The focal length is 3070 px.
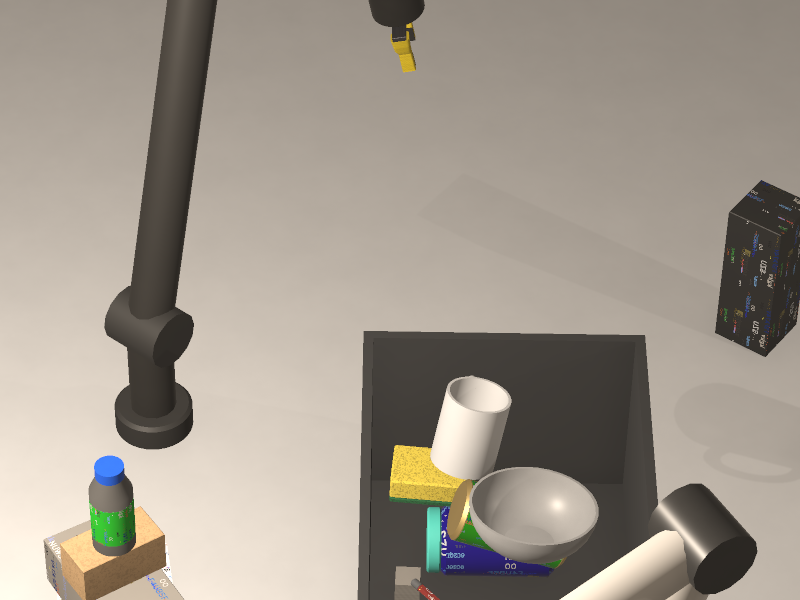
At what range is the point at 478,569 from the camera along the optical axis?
3261mm

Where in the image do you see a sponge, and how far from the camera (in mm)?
[420, 478], 3258 mm

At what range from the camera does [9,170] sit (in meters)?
3.790

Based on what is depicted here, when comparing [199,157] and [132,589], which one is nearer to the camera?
[132,589]

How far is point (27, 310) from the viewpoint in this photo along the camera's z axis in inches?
141.85

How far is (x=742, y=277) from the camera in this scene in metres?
3.510

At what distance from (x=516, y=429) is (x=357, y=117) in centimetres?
67.2

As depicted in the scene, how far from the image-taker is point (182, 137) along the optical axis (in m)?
3.207

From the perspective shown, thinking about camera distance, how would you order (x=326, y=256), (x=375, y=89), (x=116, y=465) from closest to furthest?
(x=116, y=465), (x=326, y=256), (x=375, y=89)

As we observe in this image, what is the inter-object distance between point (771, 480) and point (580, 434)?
232mm

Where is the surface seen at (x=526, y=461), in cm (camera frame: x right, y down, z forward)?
(14.0, 17.8, 338.1)

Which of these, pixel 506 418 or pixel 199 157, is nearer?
pixel 506 418

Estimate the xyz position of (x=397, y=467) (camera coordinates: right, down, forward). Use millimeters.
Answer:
(-3, 179, 3269)

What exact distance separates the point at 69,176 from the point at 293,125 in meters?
0.293

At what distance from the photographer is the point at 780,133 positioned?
3.866 meters

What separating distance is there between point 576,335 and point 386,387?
21.4cm

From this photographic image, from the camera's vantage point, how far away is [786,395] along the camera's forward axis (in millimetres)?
3516

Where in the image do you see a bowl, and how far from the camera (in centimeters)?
(532,514), 317.4 centimeters

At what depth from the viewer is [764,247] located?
346.1 centimetres
